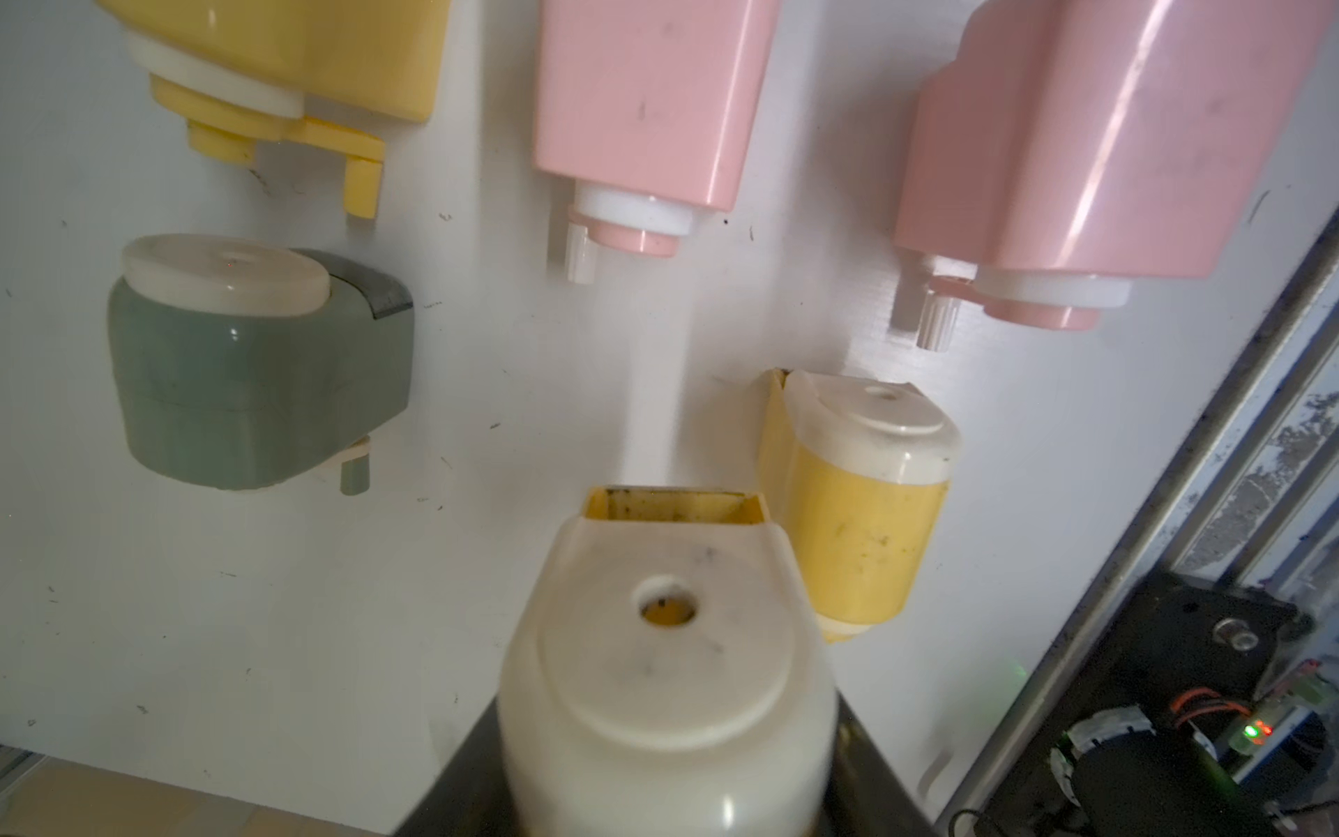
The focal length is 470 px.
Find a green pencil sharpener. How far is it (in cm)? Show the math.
Position in the image: (262, 341)
Edges: (246, 489), (267, 246)
Span in pixels = sqrt((267 - 246)^2 + (489 - 246)^2) = 244 px
Physical span: about 7.6 cm
Distance from the camera = focal length * physical span / span in pixels = 470 * 7.6 / 244 = 14.6 cm
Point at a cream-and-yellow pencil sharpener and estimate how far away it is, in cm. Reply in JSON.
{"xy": [862, 446], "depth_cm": 12.4}
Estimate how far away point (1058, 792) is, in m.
0.261
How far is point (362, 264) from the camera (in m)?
0.198
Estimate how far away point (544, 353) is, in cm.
20.7
